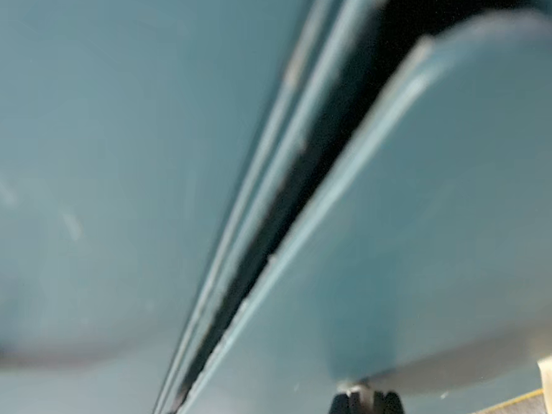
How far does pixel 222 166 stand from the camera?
44 millimetres

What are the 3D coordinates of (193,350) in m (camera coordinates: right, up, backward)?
(-0.015, -0.025, -0.087)

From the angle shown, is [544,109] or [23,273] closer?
[544,109]

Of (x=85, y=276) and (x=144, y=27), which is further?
(x=85, y=276)

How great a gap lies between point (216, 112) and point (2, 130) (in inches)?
0.70

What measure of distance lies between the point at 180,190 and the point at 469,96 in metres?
0.030

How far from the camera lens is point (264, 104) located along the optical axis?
0.039 m

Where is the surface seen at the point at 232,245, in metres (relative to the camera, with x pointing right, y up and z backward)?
(-0.005, -0.004, -0.054)

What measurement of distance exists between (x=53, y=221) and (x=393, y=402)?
7.1cm

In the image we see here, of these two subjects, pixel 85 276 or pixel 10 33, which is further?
pixel 85 276

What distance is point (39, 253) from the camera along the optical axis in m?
0.054

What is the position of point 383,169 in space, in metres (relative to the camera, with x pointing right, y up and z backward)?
(0.011, 0.004, -0.042)

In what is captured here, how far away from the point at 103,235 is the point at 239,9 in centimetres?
2.9

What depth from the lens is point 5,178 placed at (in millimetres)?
45

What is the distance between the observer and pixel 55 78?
0.038m

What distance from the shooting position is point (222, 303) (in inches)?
2.75

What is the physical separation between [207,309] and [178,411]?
65mm

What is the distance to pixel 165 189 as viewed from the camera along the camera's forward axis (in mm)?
46

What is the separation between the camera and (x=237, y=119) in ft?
0.131

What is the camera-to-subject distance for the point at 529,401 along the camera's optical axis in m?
0.169
